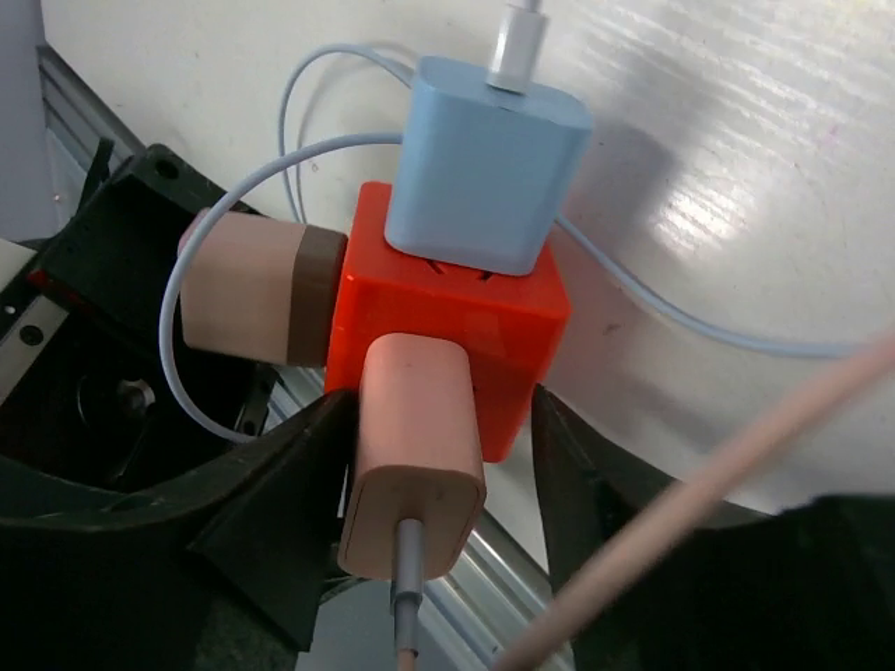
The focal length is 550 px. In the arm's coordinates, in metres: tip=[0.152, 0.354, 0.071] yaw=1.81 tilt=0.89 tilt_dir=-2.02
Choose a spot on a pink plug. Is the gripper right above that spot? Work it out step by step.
Pink plug: at (416, 448)
Where the gripper would land: (565, 342)
Error right in the picture ≈ 0.024 m (measured parallel to the ground, though from here the point appears left of the landing spot)
Error up in the picture ≈ 0.009 m (measured parallel to the ground, though from here the point appears below the landing spot)
Picture right, in the arm's axes = (cos(yaw), sin(yaw)) = (cos(1.81), sin(1.81)) = (-0.237, 0.972)
Picture up, in the arm's axes = (-sin(yaw), cos(yaw)) = (-0.972, -0.237)
Move = error right × picture right + error up × picture up = 0.024 × (-0.237, 0.972) + 0.009 × (-0.972, -0.237) = (-0.014, 0.021) m
Target = tip + move = (0.152, 0.354) + (-0.014, 0.021) = (0.138, 0.375) m
Distance to move = √((-0.014)² + 0.021²) = 0.025 m
Lined up (within 0.02 m)? 0.025 ≥ 0.02, so no
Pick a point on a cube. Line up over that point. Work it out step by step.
Cube: at (483, 315)
Where the gripper would land: (565, 342)
Error right in the picture ≈ 0.013 m (measured parallel to the ground, though from here the point appears left of the landing spot)
Error up in the picture ≈ 0.027 m
Picture right, in the arm's axes = (cos(yaw), sin(yaw)) = (cos(1.81), sin(1.81)) = (-0.237, 0.972)
Picture up, in the arm's axes = (-sin(yaw), cos(yaw)) = (-0.972, -0.237)
Move = error right × picture right + error up × picture up = 0.013 × (-0.237, 0.972) + 0.027 × (-0.972, -0.237) = (-0.029, 0.006) m
Target = tip + move = (0.152, 0.354) + (-0.029, 0.006) = (0.123, 0.360) m
Distance to move = √((-0.029)² + 0.006²) = 0.030 m
Lined up before moving (within 0.02 m)? 0.030 ≥ 0.02, so no
